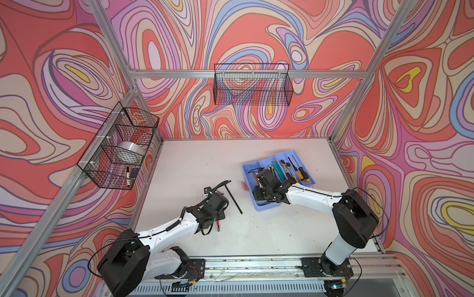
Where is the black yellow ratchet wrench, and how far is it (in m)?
(288, 165), 0.949 m
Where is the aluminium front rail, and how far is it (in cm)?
(215, 268), 76.1 cm
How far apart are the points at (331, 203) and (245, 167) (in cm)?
57.5
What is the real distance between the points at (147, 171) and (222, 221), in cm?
57.7
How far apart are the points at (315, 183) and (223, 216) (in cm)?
46.7
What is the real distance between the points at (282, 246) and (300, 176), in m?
0.336
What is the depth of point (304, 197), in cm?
57.8
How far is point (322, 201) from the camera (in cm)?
52.1
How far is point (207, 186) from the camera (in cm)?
80.8
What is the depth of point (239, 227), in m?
0.880
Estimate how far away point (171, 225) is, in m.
0.518
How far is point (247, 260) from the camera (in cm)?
78.2
